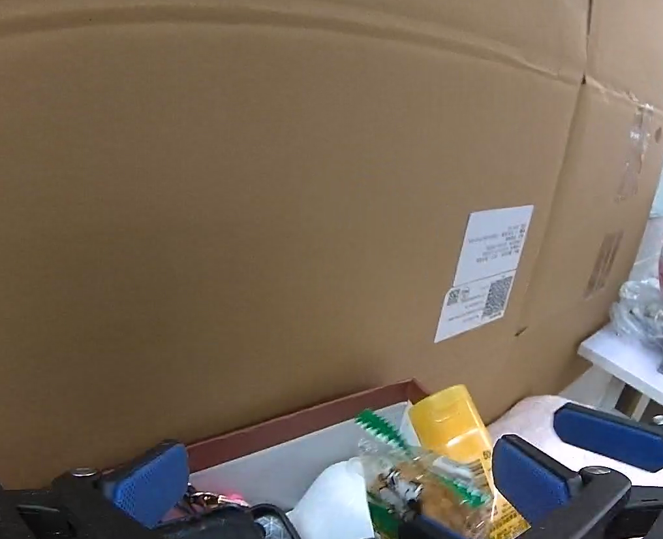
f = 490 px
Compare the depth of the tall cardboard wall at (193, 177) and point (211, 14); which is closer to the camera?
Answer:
point (211, 14)
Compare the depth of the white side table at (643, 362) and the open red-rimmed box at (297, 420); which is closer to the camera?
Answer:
the open red-rimmed box
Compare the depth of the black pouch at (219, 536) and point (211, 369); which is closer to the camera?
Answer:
the black pouch at (219, 536)
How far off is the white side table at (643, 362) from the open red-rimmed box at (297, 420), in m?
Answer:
about 0.469 m
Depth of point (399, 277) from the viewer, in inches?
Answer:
about 10.0 in
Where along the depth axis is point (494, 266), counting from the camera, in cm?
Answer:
about 30.9 cm
